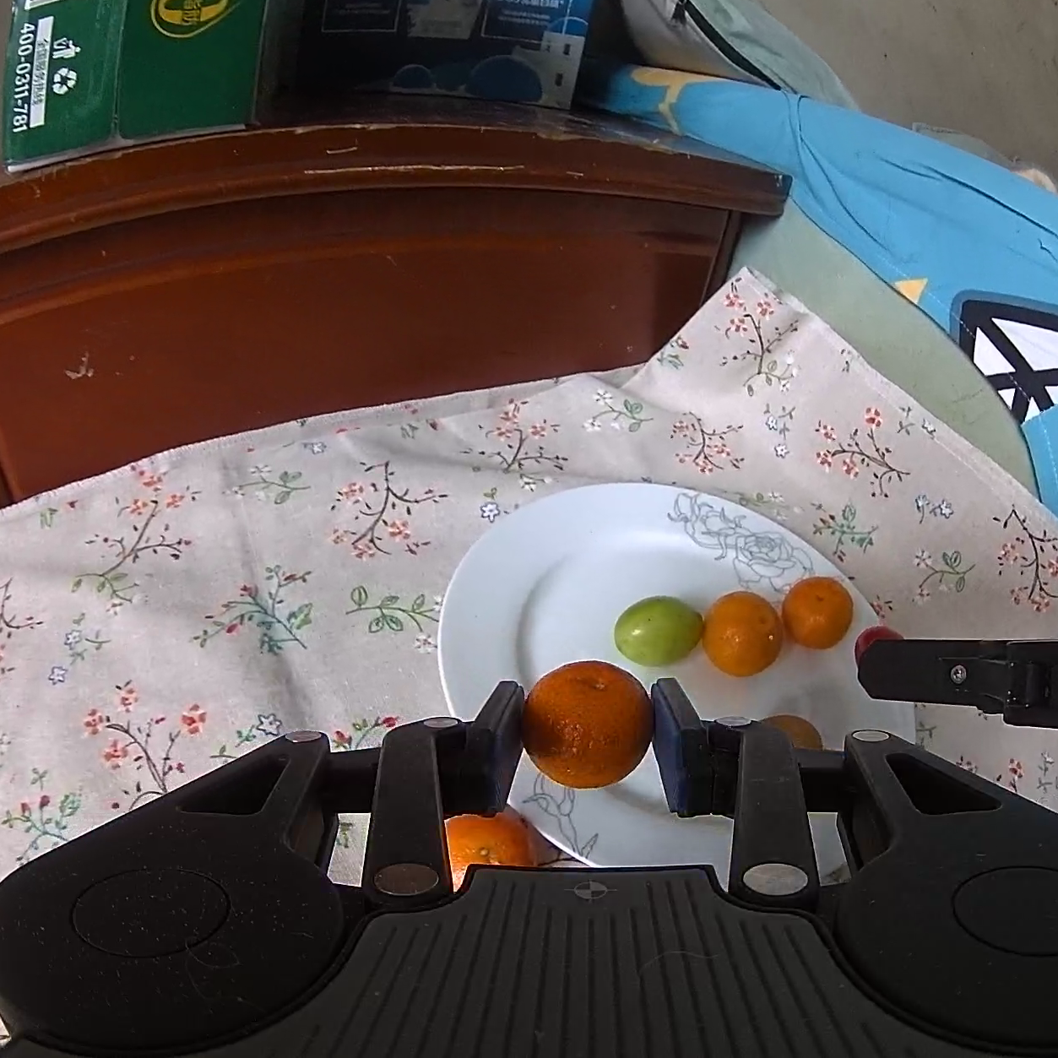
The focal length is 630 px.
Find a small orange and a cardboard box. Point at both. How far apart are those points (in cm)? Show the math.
Small orange: pixel (743, 629), depth ≈ 24.3 cm
Cardboard box: pixel (499, 30), depth ≈ 36.7 cm
Offset in the image plane ≈ 45.3 cm
Depth offset = 36.7 - 24.3 = 12.4 cm
Total distance = √(offset in the image plane² + depth offset²) = √(45.3² + 12.4²) = 47.0 cm
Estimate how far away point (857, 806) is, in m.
0.083
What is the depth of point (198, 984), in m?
0.038
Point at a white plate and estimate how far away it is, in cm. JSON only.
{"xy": [537, 594], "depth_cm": 26.4}
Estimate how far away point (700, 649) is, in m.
0.264
